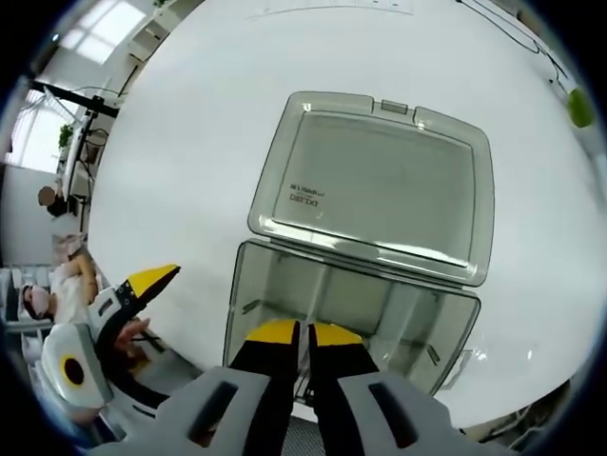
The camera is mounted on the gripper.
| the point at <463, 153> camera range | 4 inches |
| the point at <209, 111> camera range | 8 inches |
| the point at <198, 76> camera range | 9 inches |
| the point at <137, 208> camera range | 9 inches |
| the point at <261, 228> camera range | 5 inches |
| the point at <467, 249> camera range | 4 inches |
